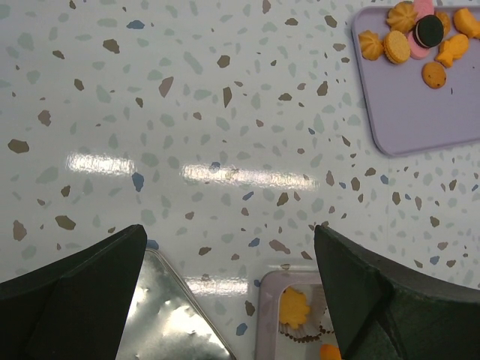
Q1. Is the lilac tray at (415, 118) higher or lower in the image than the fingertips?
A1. higher

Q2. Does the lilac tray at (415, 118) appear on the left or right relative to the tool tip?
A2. right

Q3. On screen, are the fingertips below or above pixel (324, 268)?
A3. above

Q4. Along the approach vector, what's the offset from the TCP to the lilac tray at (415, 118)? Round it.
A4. 28 centimeters

